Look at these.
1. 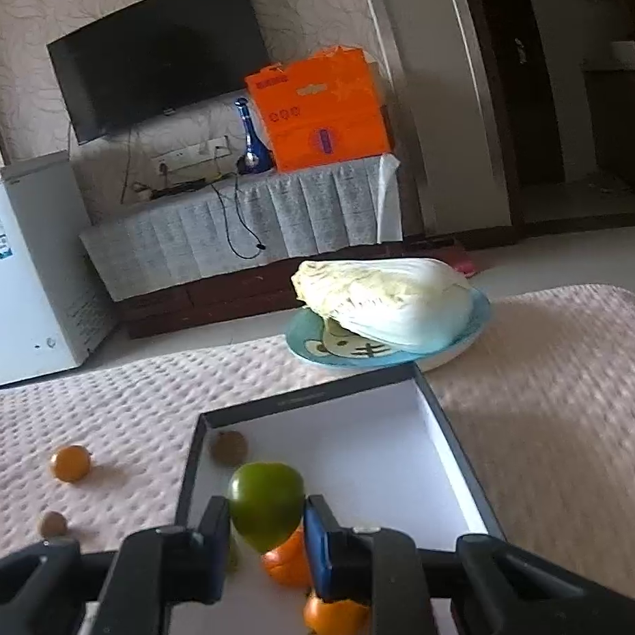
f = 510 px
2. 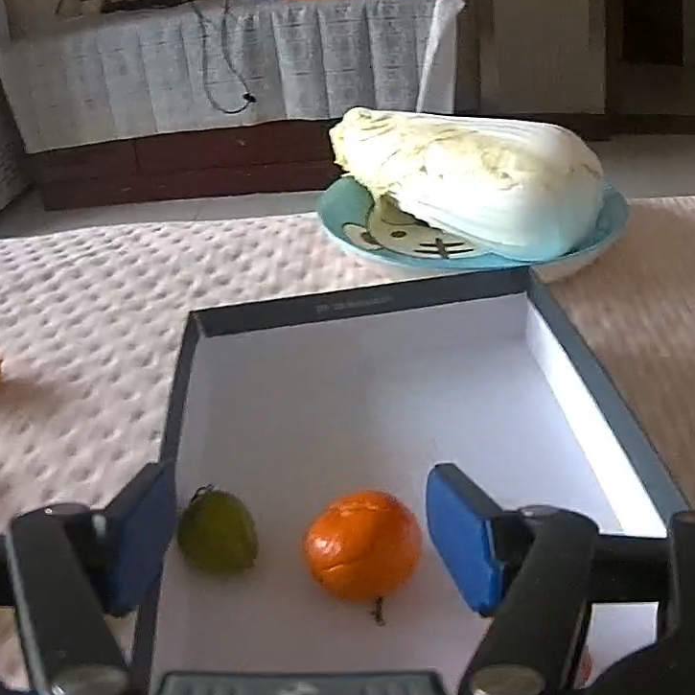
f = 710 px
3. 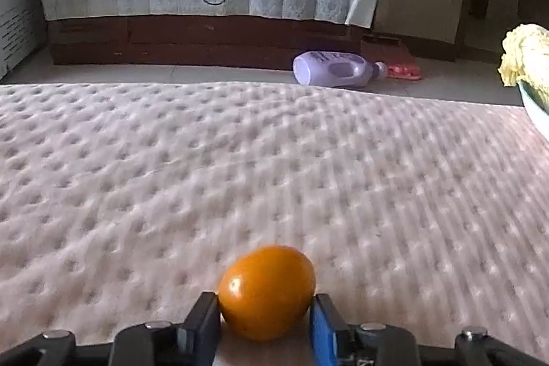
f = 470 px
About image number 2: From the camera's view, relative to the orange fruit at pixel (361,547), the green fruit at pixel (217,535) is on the left.
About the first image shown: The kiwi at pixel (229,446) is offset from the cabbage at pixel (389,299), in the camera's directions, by 14 centimeters left, 12 centimeters down and 4 centimeters back.
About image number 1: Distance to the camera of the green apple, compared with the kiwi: closer.
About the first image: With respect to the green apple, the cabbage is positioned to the right in the frame.
